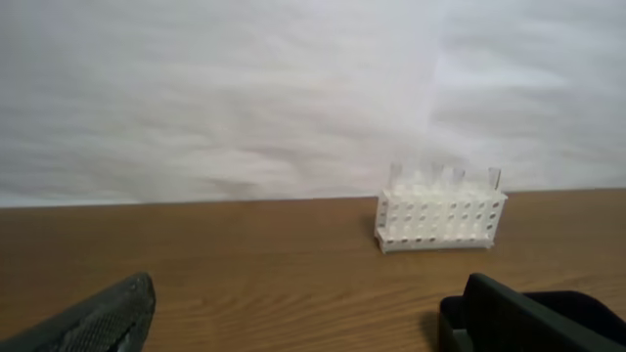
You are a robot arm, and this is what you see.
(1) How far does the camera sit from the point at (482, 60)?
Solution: 57.3 centimetres.
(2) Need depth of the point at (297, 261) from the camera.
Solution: 47.2 centimetres.
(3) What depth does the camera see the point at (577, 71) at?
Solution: 59.5 centimetres.
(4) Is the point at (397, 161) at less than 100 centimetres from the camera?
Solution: Yes.
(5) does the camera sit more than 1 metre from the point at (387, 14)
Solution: No.
